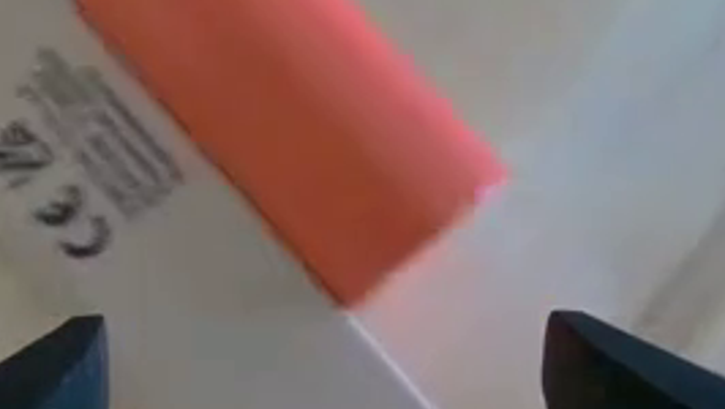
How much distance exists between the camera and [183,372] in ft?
0.392

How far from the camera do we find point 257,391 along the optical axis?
0.396ft

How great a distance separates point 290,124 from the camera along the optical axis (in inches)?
4.77

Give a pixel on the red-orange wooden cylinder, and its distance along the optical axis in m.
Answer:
(284, 74), 0.121 m

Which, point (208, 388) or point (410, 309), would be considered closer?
point (208, 388)

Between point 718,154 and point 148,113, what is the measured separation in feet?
0.323

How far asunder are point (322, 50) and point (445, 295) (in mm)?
45

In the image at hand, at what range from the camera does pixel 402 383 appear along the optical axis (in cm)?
12.6

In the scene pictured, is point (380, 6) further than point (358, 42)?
Yes

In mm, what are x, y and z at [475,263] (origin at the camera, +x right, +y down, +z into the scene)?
(18, 9, 146)

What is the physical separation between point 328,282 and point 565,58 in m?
0.064

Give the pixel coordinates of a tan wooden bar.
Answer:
[91,203]

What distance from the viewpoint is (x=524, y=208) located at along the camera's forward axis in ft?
0.492

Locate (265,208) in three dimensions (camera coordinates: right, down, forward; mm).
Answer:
(-14, 1, 124)

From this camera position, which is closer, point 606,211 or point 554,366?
point 554,366

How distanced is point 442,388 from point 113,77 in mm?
69

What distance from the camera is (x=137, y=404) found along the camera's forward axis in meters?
0.118

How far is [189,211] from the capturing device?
0.124 metres

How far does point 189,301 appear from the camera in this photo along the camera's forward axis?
0.398ft
